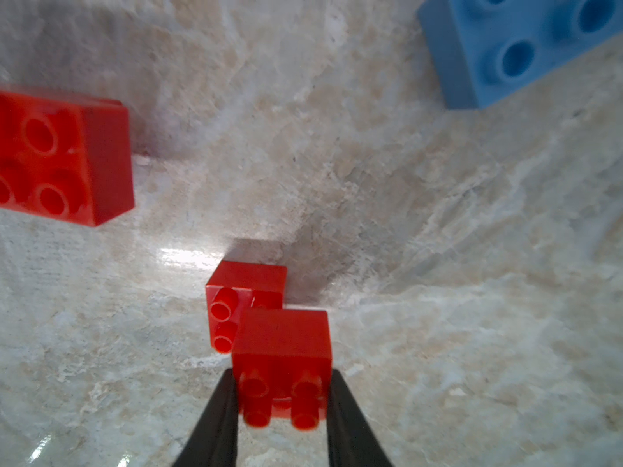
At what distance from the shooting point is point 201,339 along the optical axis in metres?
0.137

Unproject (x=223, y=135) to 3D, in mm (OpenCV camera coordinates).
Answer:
(-34, -36, 99)

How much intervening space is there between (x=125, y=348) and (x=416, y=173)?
0.565 feet

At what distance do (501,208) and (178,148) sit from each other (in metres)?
0.128

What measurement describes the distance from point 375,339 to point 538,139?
9.8 cm

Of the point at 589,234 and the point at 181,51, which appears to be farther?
the point at 589,234

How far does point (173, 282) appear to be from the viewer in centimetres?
12.4

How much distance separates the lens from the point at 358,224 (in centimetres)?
11.1

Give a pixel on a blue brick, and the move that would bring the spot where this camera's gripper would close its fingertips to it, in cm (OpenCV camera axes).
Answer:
(538, 48), offset (6.1, -9.2, -2.8)

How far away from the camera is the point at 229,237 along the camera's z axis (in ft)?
0.376

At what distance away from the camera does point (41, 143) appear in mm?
63

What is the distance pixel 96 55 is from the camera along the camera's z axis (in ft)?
0.294

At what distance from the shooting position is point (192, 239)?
0.379 ft

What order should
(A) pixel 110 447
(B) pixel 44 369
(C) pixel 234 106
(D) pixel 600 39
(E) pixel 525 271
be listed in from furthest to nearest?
(A) pixel 110 447 → (B) pixel 44 369 → (E) pixel 525 271 → (C) pixel 234 106 → (D) pixel 600 39

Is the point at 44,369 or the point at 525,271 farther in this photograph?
the point at 44,369

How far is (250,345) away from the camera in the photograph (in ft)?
0.263

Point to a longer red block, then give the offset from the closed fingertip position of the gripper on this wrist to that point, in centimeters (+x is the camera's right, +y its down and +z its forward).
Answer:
(24, 150), offset (-7.0, -7.2, -3.0)

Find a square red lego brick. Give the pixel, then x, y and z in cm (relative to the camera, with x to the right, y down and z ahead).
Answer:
[282, 356], at (-0.9, 3.5, 7.8)

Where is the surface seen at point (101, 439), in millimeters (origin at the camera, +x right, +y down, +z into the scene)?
(-151, 139, 175)

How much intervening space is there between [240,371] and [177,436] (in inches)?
5.61
